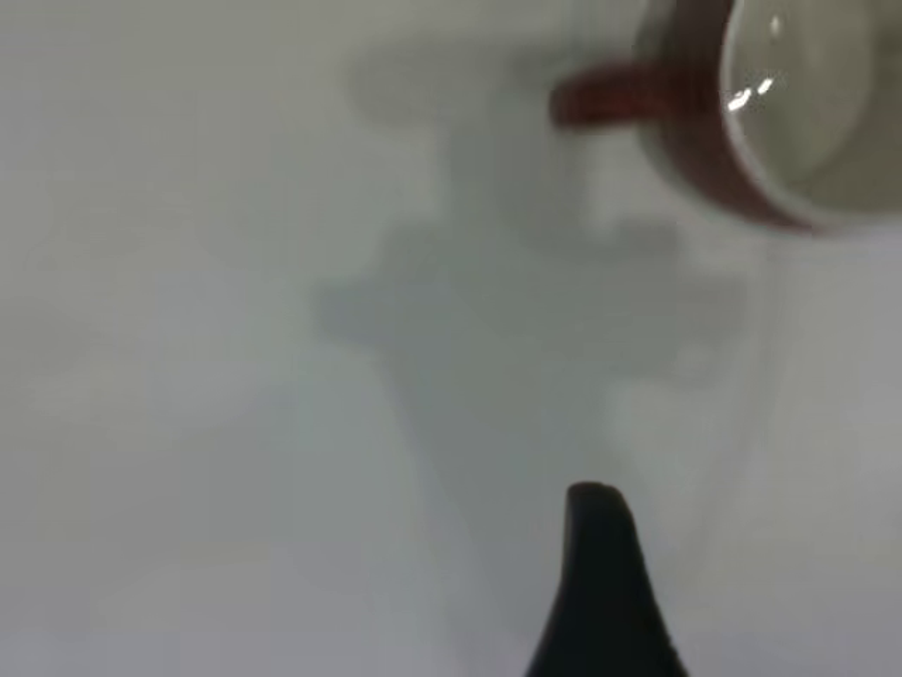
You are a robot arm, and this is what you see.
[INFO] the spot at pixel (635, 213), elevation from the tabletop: 0.0 cm
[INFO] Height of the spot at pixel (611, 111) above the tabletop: 1.9 cm
